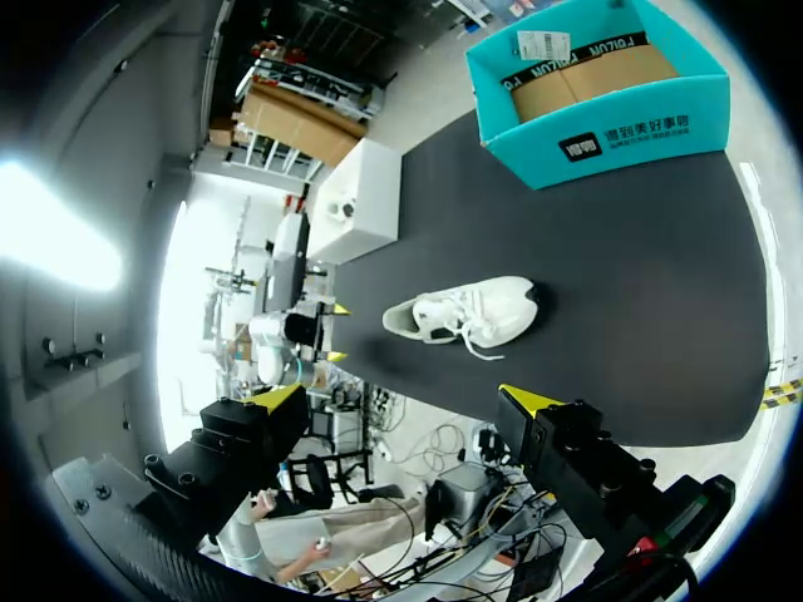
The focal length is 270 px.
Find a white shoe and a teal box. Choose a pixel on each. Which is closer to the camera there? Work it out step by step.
White shoe: pixel (486, 312), depth ≈ 38.8 cm
Teal box: pixel (604, 134), depth ≈ 22.2 cm
Depths: 22.2 < 38.8
Closer to the camera: teal box
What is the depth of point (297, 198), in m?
5.031
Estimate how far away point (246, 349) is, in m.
3.726
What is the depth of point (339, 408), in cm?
201.1
